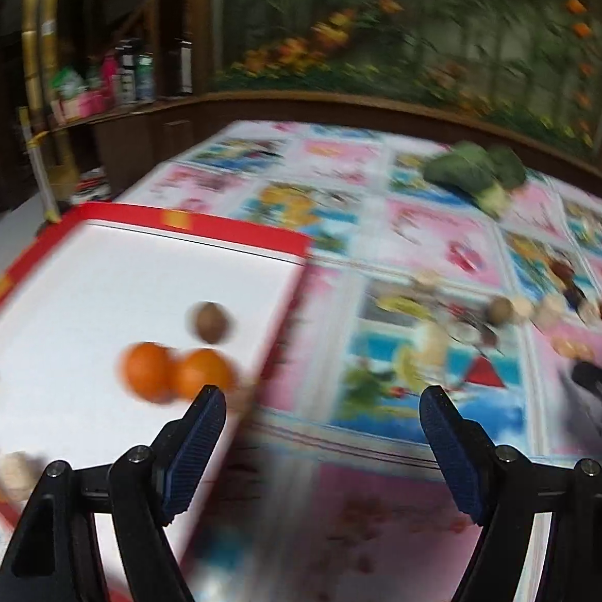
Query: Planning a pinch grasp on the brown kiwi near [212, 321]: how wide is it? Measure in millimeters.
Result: 27 millimetres
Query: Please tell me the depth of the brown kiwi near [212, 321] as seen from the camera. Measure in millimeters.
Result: 180 millimetres
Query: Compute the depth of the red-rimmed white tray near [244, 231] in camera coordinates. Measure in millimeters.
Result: 242 millimetres
